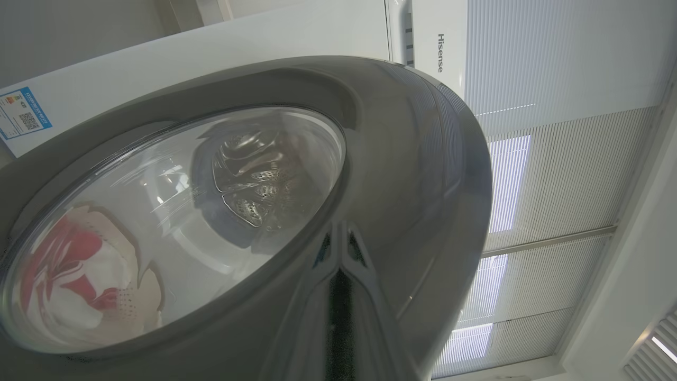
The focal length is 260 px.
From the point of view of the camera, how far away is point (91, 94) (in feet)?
1.178

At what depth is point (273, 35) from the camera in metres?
0.357

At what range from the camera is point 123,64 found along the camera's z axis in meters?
0.347

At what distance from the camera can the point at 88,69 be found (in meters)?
0.343
